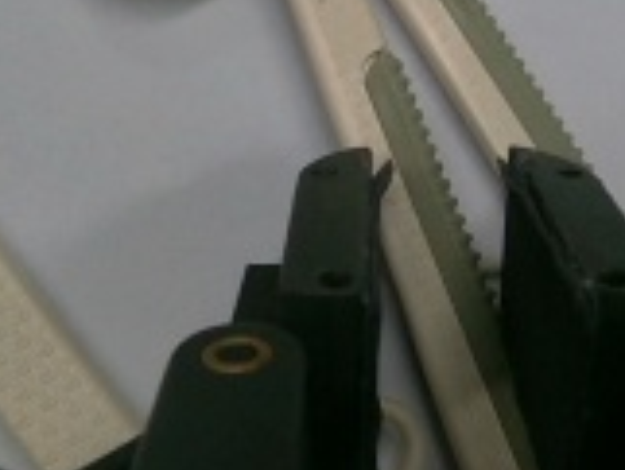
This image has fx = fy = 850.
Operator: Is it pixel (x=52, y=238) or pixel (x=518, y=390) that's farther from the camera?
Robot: pixel (x=52, y=238)
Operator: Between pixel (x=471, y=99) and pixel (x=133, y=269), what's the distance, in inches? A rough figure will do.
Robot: about 2 in
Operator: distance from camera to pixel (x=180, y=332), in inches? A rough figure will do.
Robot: about 4 in
